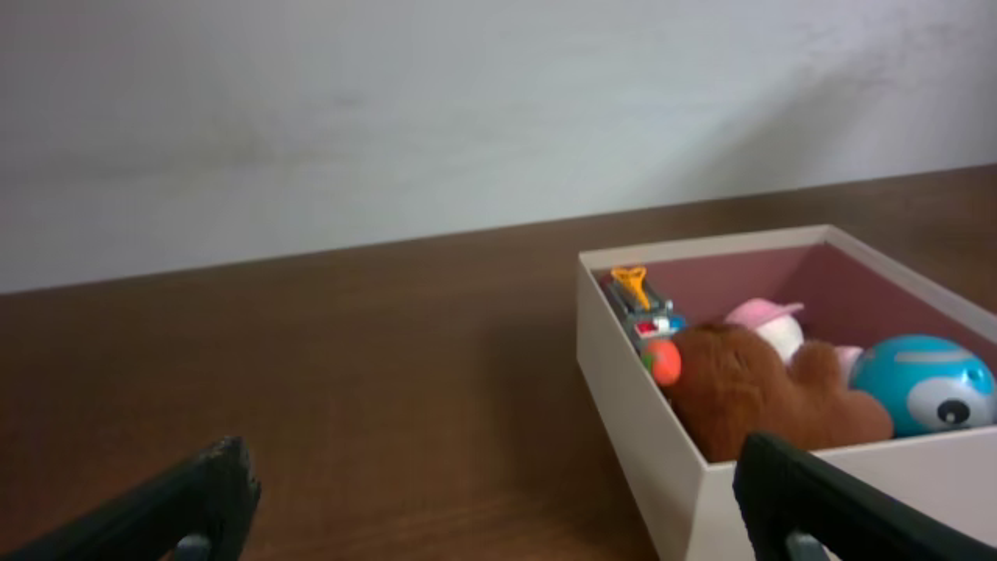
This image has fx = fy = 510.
how far forward must the claw go to be level with the blue ball located at (929,381)

5.1 in

How far is the brown plush located at (736,395) from the end of the gripper fingers?

7.7 in

The blue ball located at (929,381), left of the hand or right of it?

right

